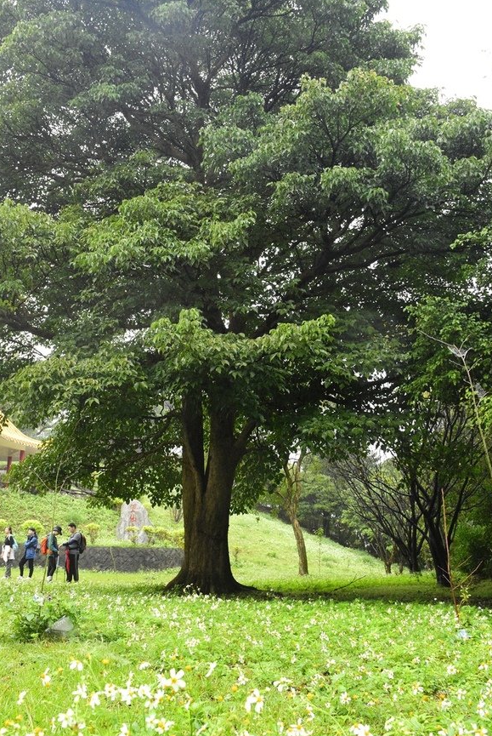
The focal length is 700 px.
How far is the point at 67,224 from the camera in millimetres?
11480

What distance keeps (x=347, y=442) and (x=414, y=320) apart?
9.59ft

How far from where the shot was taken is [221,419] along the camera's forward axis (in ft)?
44.2

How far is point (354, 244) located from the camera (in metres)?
13.0

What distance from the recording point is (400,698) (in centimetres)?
478

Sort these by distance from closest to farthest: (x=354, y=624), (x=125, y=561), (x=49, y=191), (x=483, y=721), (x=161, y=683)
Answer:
(x=161, y=683) < (x=483, y=721) < (x=354, y=624) < (x=49, y=191) < (x=125, y=561)

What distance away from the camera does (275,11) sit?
12.3 m

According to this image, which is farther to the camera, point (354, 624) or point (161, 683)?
point (354, 624)

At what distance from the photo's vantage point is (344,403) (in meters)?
12.6

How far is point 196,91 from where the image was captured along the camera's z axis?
43.8 feet

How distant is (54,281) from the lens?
39.8 feet

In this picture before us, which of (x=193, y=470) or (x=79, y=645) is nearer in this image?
(x=79, y=645)

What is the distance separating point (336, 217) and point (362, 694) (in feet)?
26.9

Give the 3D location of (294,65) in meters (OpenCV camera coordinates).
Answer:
(0.87, -5.47, 12.78)

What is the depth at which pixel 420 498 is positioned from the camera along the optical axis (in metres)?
19.5

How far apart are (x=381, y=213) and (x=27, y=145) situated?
21.4ft

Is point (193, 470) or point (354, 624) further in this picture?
point (193, 470)

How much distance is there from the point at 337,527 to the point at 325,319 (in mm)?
28956

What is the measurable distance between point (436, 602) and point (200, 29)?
10.6 meters

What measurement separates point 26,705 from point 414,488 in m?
14.9

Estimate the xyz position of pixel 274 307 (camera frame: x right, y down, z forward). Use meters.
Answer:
(0.48, -1.01, 11.77)

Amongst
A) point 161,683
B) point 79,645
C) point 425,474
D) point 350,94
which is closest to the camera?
point 161,683

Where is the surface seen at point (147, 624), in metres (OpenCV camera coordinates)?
(-1.06, 2.74, 7.48)
